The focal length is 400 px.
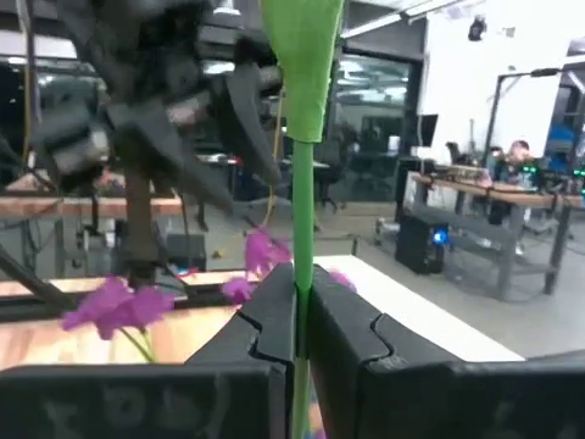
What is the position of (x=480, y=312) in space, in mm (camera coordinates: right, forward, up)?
(1367, 2953, -678)

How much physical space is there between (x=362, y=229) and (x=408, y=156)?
109.4 centimetres

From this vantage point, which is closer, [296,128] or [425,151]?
[296,128]

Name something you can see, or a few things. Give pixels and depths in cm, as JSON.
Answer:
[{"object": "green stem", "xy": [301, 145], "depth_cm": 9.2}]

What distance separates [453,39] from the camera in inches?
212.54

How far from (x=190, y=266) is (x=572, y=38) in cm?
531.0

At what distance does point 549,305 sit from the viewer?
3.18m

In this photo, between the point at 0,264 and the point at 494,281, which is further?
the point at 494,281

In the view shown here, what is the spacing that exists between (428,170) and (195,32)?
407.5 cm

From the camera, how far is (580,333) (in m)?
2.77

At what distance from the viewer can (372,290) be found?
57.1 cm

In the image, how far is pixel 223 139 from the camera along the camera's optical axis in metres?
0.28

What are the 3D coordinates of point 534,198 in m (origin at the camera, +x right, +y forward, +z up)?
(1.841, 3.104, 0.163)

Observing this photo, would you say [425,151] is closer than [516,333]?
No

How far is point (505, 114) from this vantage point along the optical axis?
389.4 cm

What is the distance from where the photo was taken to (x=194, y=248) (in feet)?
7.41

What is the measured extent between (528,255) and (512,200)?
0.76m

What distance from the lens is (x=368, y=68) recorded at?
547.6 cm
